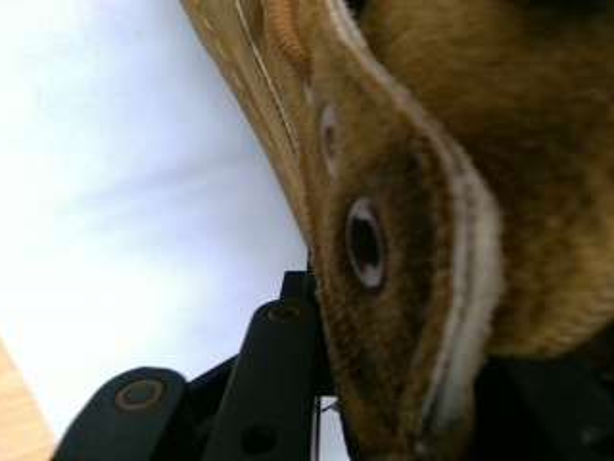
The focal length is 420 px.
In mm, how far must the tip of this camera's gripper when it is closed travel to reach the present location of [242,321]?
98

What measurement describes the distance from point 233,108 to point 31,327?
0.126 m

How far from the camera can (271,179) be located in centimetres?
17.9

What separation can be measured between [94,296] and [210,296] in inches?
1.88

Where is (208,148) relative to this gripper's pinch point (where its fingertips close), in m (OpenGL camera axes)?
(-0.058, 0.041, -0.062)

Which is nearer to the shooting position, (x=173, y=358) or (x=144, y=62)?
(x=144, y=62)

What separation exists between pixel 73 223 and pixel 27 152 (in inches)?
1.24

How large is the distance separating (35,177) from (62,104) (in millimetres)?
31

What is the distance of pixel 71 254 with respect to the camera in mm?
179

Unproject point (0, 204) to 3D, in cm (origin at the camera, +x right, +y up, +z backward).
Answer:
(-12.0, 1.0, -17.3)

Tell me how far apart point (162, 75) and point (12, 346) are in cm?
13.2

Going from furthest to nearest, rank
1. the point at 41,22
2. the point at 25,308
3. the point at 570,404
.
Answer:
the point at 25,308, the point at 41,22, the point at 570,404

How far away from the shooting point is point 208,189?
0.583 feet

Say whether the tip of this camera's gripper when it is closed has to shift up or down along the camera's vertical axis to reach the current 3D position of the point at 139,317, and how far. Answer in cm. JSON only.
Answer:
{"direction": "down", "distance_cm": 3.1}

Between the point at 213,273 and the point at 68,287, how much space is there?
0.060 meters

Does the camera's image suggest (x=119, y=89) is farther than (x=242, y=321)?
No

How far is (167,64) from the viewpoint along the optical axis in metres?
0.166

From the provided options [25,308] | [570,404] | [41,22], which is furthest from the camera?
[25,308]

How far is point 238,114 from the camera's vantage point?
17.2 cm

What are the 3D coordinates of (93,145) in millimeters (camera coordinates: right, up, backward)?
(-84, 34, -171)

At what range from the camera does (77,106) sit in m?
0.167

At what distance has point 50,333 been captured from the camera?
186 millimetres

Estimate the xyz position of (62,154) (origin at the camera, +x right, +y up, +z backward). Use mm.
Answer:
(-96, 30, -170)

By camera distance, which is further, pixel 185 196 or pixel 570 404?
pixel 185 196

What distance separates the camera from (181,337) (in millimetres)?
191

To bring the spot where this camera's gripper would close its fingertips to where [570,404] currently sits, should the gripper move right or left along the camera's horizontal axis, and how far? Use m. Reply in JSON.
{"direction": "right", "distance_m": 0.017}

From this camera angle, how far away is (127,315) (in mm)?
187
